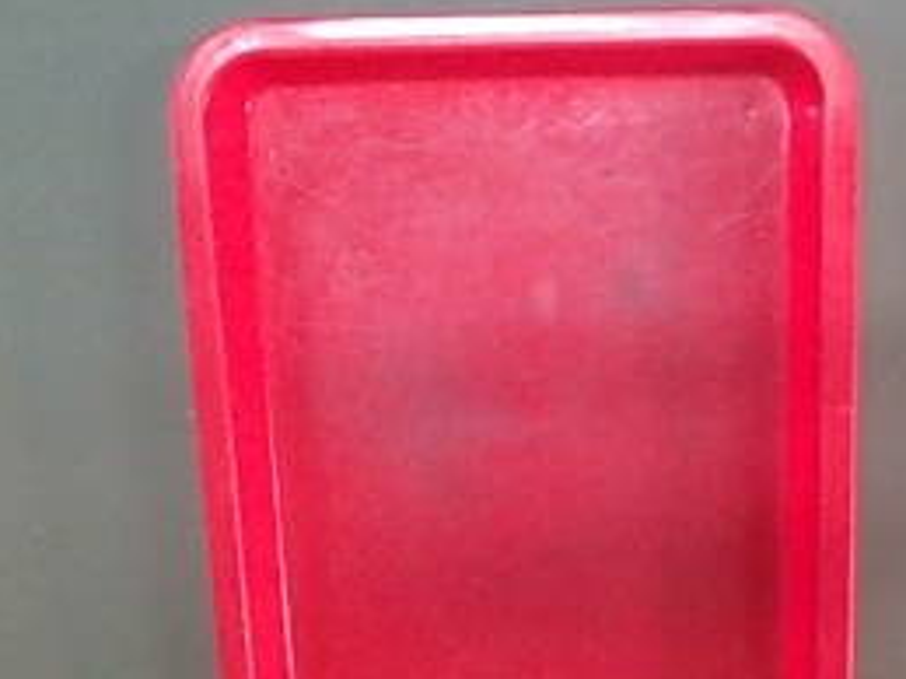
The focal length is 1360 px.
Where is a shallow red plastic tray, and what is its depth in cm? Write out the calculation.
Location: (522, 260)
Edges: (200, 422), (851, 407)
Apparent size = sqrt((851 - 200)**2 + (422 - 407)**2) = 651 px
True size ~ 26.1 cm
Depth = focal length * true size / apparent size = 1360 * 26.1 / 651 = 54.5 cm
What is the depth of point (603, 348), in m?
0.56
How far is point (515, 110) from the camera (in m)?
0.54
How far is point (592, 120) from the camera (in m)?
0.55
